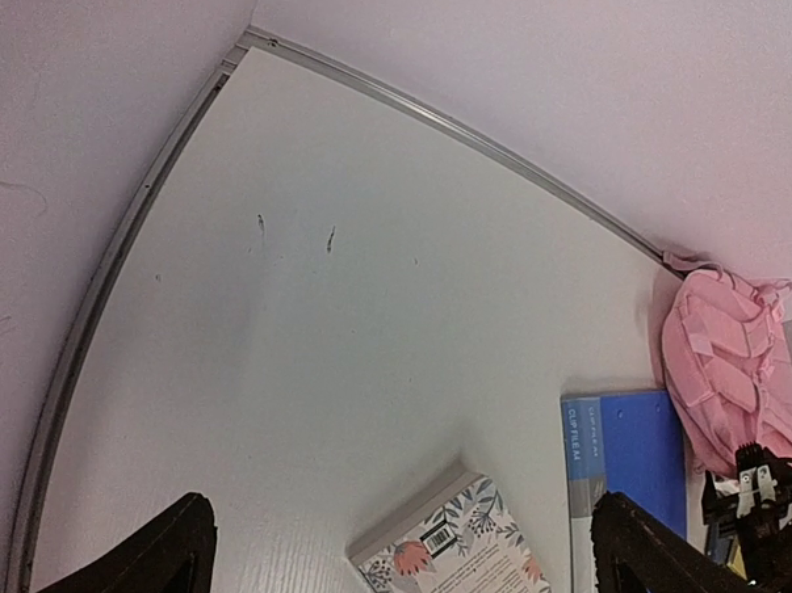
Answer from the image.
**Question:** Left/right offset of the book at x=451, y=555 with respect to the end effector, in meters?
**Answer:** 0.032 to the right

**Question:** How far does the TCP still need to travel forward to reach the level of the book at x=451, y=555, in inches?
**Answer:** 5.2

